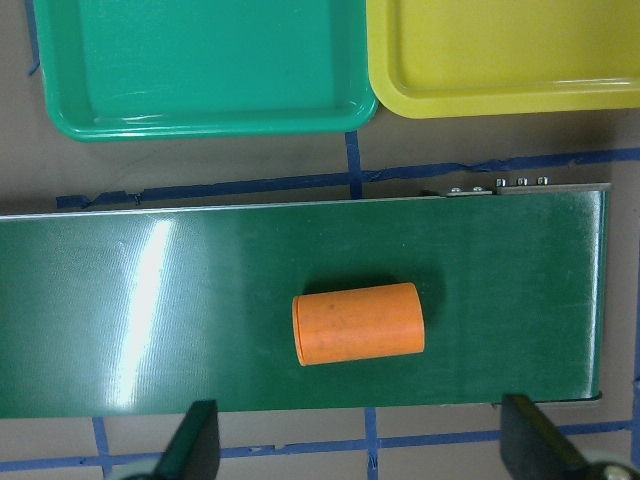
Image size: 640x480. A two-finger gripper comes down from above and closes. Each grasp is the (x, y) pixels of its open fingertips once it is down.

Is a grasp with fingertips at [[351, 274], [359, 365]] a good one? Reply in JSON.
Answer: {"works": true}

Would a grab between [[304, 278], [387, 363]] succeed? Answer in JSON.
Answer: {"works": true}

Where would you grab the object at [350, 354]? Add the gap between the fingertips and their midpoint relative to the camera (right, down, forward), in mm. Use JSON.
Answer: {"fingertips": [[351, 274], [362, 365]], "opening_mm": 66, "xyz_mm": [24, 55, 321]}

